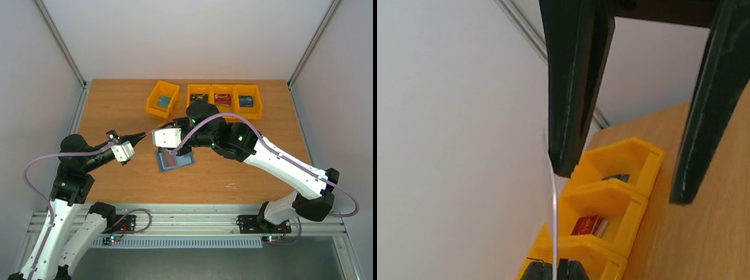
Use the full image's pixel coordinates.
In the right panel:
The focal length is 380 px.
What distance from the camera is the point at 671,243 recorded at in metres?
0.58

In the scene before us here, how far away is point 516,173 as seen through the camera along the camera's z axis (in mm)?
831

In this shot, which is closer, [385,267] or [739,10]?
[739,10]

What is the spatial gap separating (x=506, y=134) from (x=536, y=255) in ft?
0.95

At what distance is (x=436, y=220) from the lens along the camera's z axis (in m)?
0.68

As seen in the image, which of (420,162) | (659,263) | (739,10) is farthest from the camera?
(420,162)

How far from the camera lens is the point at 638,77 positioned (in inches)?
36.59

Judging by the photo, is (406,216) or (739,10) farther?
(406,216)

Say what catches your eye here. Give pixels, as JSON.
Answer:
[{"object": "credit card", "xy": [554, 210]}]

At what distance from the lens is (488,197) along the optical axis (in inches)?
30.16

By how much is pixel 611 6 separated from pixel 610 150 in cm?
63.9

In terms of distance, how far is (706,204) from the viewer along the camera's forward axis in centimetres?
59.3

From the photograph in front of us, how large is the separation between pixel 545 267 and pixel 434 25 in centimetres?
78.3

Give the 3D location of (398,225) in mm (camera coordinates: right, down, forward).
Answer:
(-282, 145, 627)

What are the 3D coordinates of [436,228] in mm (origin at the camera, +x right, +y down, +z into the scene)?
(-232, 162, 674)

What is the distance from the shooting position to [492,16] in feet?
2.94

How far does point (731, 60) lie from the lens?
0.298ft

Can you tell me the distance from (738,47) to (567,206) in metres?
0.67
